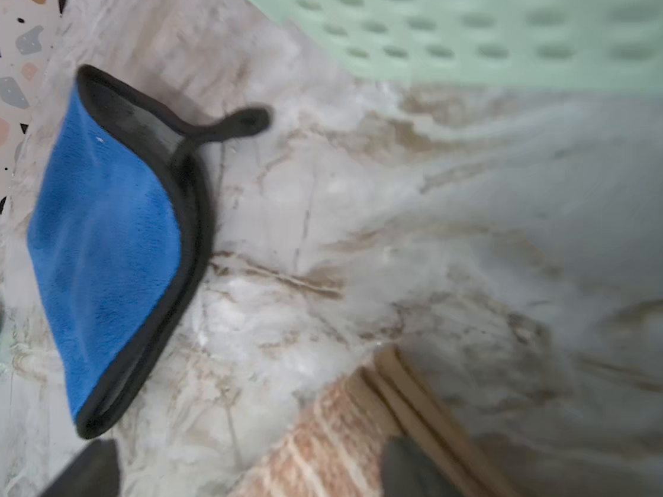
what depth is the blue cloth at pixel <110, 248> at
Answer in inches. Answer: 8.3
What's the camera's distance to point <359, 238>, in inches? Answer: 6.2
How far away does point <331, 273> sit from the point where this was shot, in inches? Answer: 6.4
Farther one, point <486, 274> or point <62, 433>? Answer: point <62, 433>
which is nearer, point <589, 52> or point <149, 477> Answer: point <589, 52>
